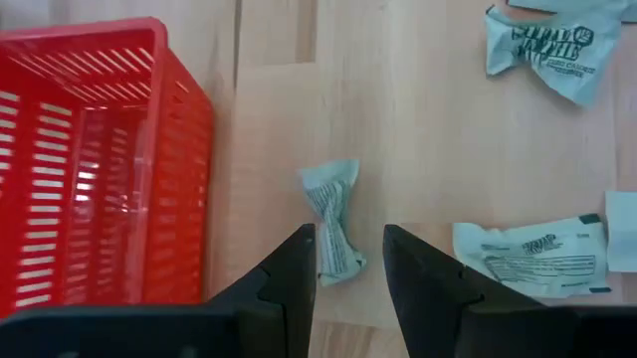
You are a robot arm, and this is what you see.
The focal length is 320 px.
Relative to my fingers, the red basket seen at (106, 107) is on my left.
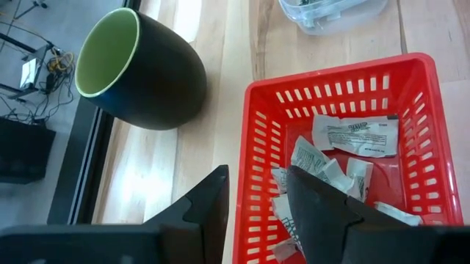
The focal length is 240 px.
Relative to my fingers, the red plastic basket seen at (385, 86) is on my right.
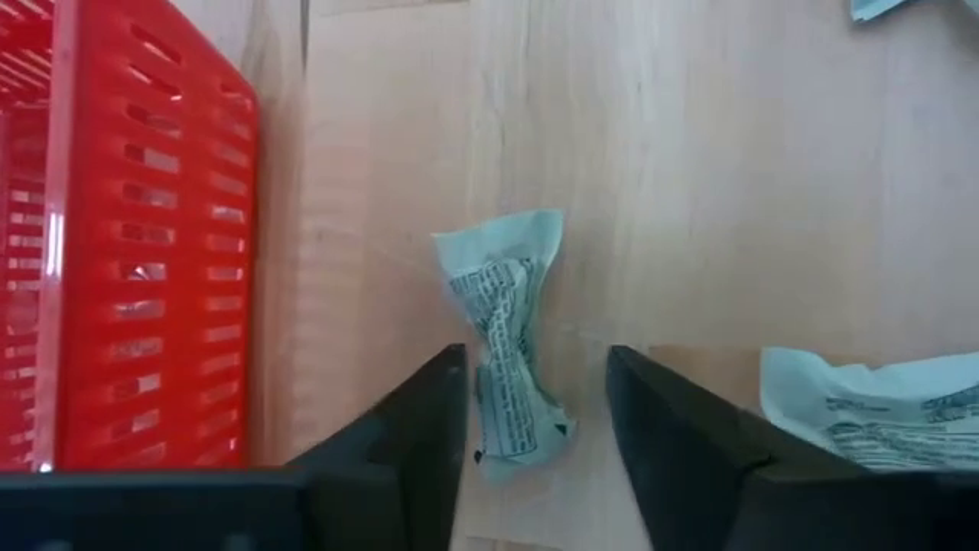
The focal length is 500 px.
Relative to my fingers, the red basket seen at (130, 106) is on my left.
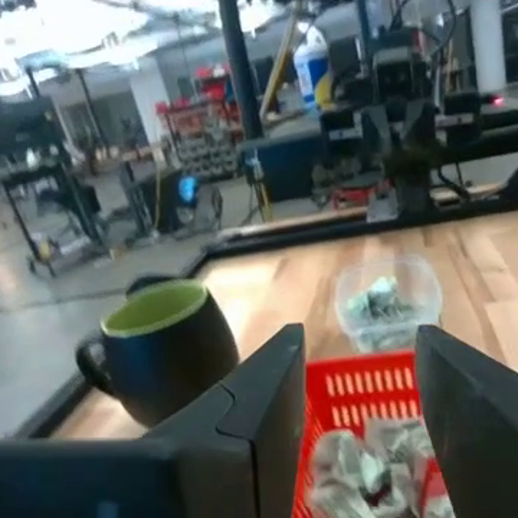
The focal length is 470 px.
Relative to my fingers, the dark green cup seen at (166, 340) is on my left.
